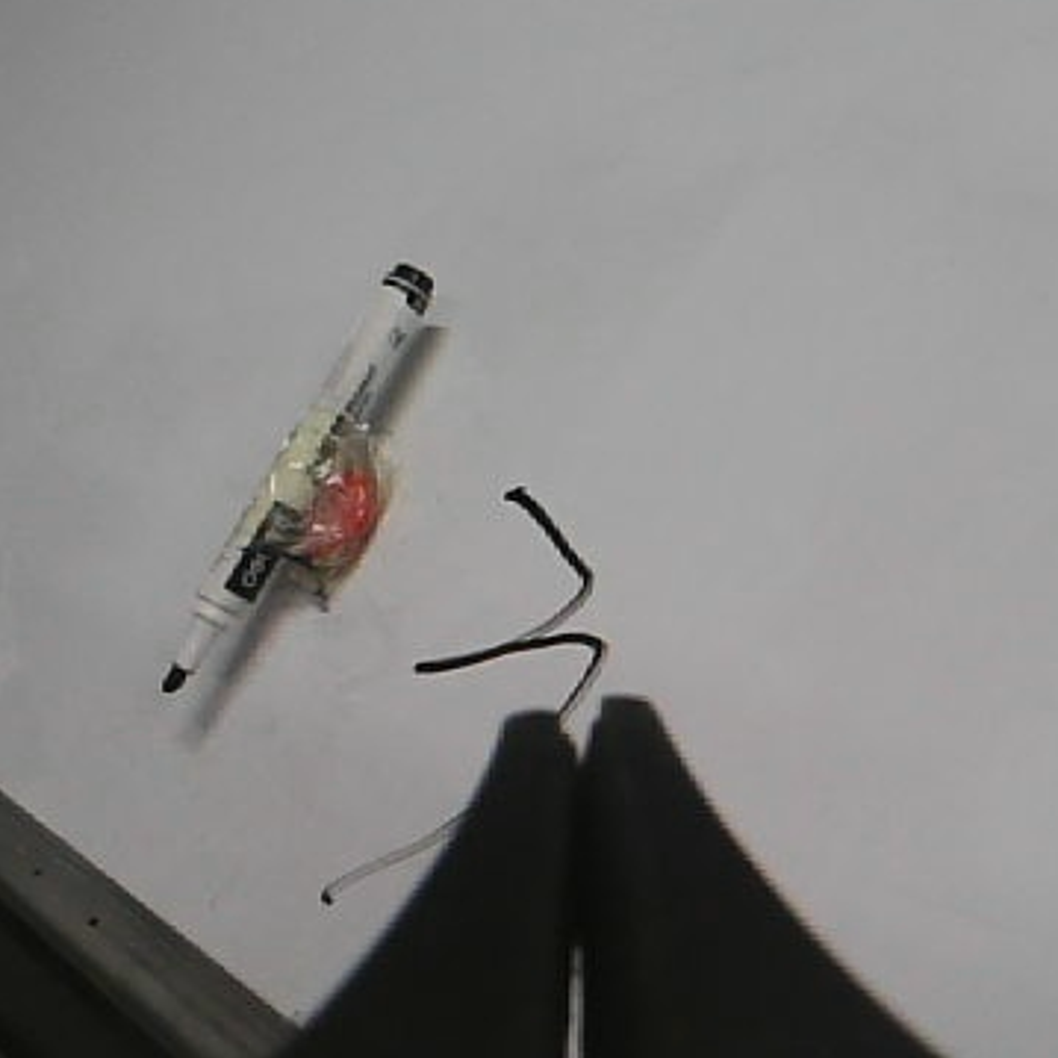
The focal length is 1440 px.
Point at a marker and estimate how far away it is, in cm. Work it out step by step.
Location: (346, 408)
Opposite edges: (171, 690), (425, 275)
Span in the image = √((425 - 171)² + (690 - 275)²) = 487 px
Physical span ≈ 14.2 cm
Depth = focal length × physical span / span in the image = 1440 × 14.2 / 487 = 42.0 cm
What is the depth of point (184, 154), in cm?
58.9
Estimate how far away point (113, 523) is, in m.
0.49
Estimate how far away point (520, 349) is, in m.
0.42
